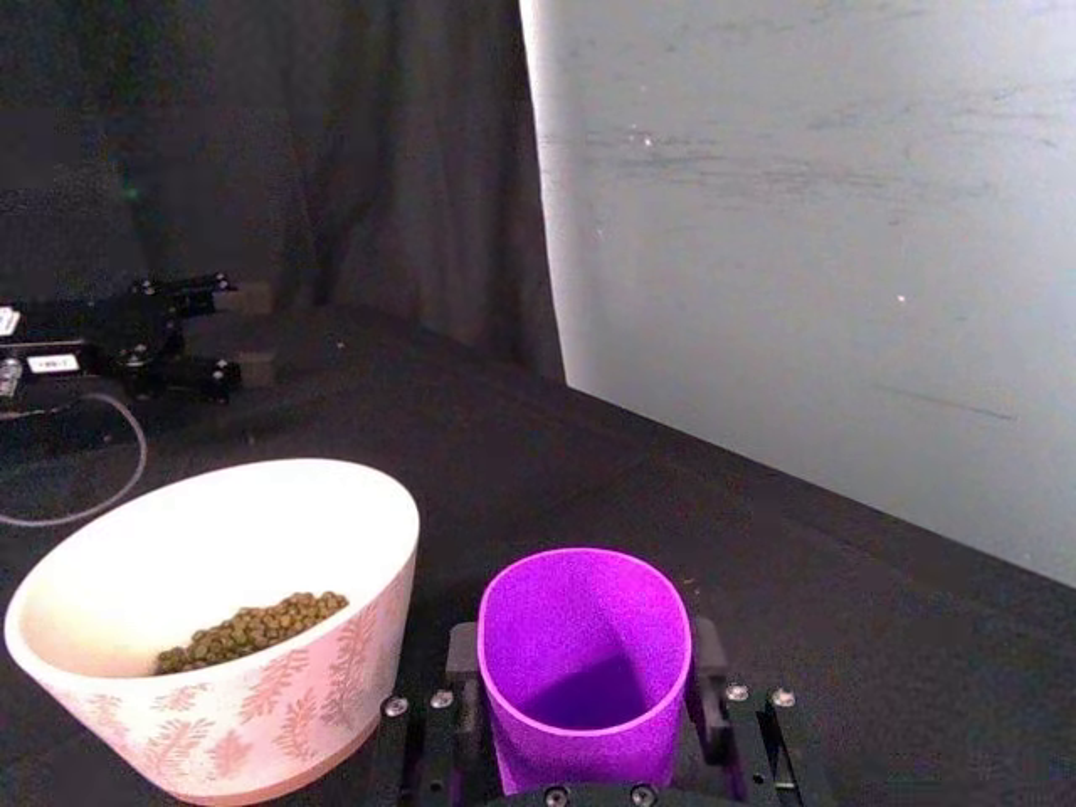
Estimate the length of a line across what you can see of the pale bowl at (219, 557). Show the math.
True size ~ 13.0 cm
Opposite edges: (115, 751), (364, 466)
Apparent size = sqrt((364 - 115)**2 + (751 - 466)**2) = 378 px
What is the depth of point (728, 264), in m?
0.749
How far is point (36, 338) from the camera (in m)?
0.351
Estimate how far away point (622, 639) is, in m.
0.168
